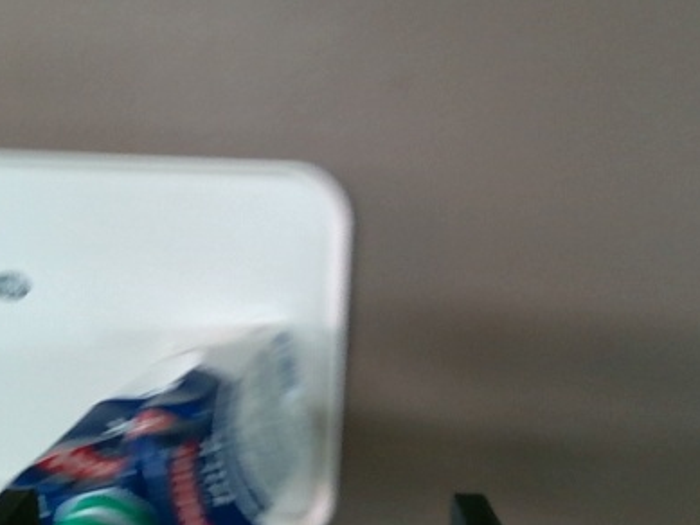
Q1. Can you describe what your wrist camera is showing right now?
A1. I see the rounded corner of a white tray or bin on a plain grey-brown surface. Inside it is a blue and clear plastic package with red and white markings, and a round green and white item is at the bottom edge. The picture is blurry, and dark tips that look like my gripper show at the bottom.

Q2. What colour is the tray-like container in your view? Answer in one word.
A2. White

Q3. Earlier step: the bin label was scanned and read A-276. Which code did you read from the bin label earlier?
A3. A-276

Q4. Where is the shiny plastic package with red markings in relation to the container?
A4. The package is inside the container, near its right side.

Q5. Depth to pixel (341, 160), please. Reply in plain English.
A5. It's roughly 37.7 centimeters from the lens.

Q6. how far away is the tray seen at (76, 310) from the camera in this shot
Reply in plain English.
A6. Looks like 39.6 centimeters.

